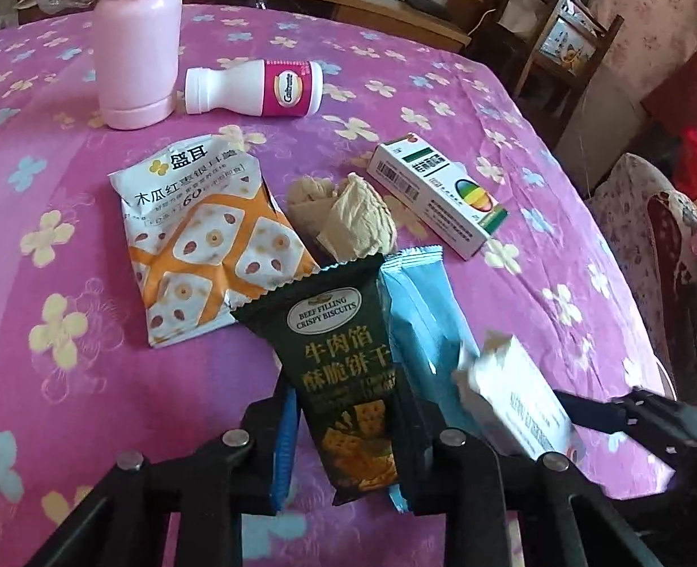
The point at (389, 21) has a depth from the camera of 103 centimeters.
The segment joining the point at (584, 174) and the point at (230, 69) has a length of 173 centimeters.
Along the camera's viewing axis, the point at (584, 174) is 136 centimeters out.
The z-distance from the camera to the point at (564, 350) is 23 centimeters.
Seen from the camera, of the point at (155, 431) and the point at (230, 69) the further one is the point at (230, 69).
Looking through the camera, the point at (526, 434) is about 13 centimeters away.
Measured from the camera, the point at (204, 459) is 7 centimeters away.
Straight-line distance, the point at (526, 434) to the point at (155, 431): 17 centimeters.
